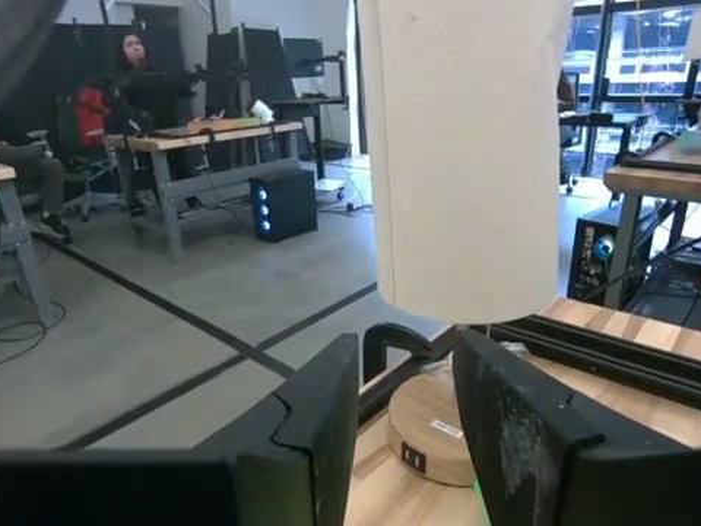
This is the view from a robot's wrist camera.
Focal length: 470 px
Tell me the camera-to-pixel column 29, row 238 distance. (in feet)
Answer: 8.8 ft
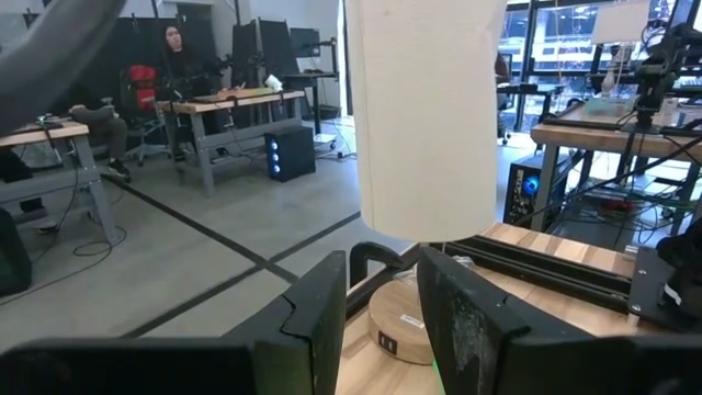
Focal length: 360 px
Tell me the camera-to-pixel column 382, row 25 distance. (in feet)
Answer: 1.0 ft
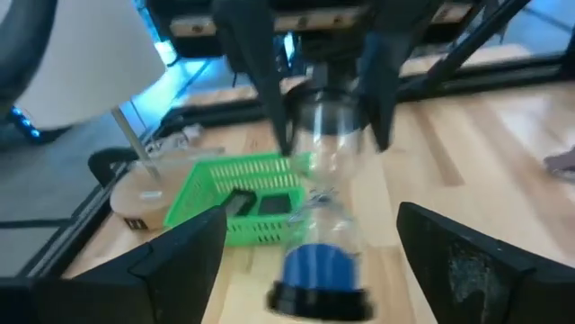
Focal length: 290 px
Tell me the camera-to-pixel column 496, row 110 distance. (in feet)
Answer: 1.4 ft
